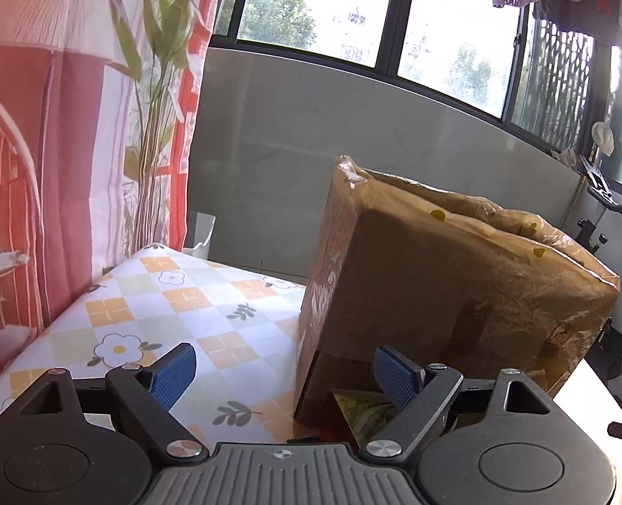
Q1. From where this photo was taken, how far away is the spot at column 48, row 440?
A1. 0.05 meters

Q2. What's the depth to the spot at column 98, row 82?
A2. 0.33 meters

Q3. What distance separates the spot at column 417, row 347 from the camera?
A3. 0.25 meters

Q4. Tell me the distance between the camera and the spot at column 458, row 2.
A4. 1.28 meters

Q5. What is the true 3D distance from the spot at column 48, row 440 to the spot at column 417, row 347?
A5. 0.25 meters

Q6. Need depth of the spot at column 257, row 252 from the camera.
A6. 1.61 meters

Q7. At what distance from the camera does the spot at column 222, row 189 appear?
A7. 1.46 meters

